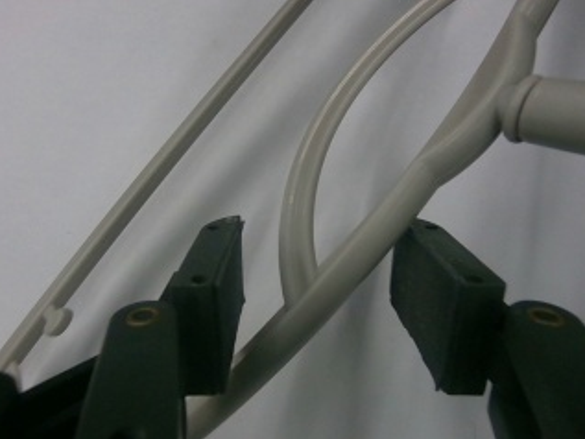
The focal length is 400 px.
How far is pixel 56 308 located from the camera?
0.166m

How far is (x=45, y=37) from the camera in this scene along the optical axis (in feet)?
0.805

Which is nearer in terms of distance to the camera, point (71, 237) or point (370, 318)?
point (370, 318)

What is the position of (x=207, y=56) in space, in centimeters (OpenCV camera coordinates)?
(-4.5, -8.7, 21.3)

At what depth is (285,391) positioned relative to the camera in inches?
5.47

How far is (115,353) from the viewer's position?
6.1 cm

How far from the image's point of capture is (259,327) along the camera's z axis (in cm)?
14.7

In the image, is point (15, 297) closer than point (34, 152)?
Yes

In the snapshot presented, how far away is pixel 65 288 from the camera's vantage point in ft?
0.558

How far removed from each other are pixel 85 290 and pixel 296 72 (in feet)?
0.457

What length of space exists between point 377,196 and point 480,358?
0.317 feet

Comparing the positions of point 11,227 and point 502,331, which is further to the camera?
point 11,227

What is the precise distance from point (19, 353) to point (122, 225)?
6.6 centimetres

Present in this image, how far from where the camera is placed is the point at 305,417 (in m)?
0.135

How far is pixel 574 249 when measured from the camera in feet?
0.462

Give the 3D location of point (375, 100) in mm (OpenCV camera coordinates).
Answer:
(38, -54, 182)

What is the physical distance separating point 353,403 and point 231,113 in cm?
13.7

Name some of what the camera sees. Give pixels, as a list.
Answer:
- shoulder bar [329, 283]
